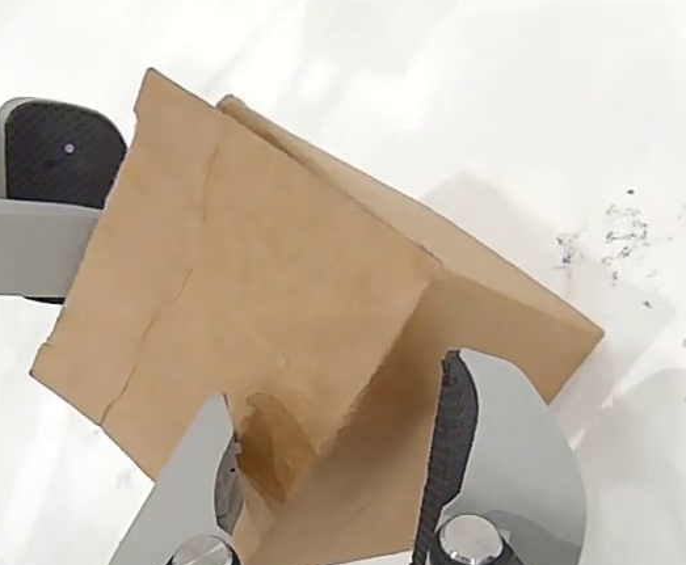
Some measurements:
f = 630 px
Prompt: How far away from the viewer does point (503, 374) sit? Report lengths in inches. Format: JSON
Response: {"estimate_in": 4.0}

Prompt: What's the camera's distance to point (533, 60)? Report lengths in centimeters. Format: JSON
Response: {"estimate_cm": 20.1}

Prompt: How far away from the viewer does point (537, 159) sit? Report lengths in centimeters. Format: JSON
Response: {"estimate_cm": 19.4}

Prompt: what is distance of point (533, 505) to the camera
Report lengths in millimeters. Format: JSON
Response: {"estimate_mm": 83}

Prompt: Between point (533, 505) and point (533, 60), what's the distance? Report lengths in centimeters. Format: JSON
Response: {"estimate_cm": 15.6}

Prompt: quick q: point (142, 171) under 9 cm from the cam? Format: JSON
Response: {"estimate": false}

